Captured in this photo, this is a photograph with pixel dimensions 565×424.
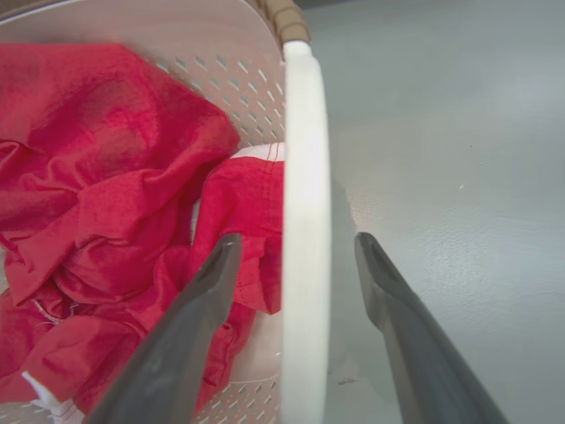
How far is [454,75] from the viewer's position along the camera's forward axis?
0.240 meters

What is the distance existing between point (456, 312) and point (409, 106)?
17.0 centimetres

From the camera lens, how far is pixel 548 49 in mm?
221

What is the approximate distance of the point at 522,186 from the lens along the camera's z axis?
0.201 metres

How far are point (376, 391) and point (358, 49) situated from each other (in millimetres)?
293

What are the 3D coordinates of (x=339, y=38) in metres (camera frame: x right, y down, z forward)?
(0.054, -0.164, 0.283)

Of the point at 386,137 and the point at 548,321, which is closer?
the point at 548,321

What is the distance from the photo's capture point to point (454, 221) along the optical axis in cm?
20.9

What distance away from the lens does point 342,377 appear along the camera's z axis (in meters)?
0.207

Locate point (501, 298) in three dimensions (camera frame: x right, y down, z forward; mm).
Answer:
(155, 61, 188)

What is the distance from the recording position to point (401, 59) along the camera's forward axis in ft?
0.850

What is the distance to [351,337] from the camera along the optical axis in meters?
0.212

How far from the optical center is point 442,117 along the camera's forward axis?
0.234 m

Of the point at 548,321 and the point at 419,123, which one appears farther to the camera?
the point at 419,123

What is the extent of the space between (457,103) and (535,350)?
7.65 inches

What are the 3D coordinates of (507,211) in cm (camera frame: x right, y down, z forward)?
(16.5, -0.1, 20.0)

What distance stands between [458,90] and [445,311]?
17.9 centimetres

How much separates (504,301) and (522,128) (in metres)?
0.134

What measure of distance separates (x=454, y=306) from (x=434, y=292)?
0.016 m

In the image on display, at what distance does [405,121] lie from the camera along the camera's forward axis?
0.243m
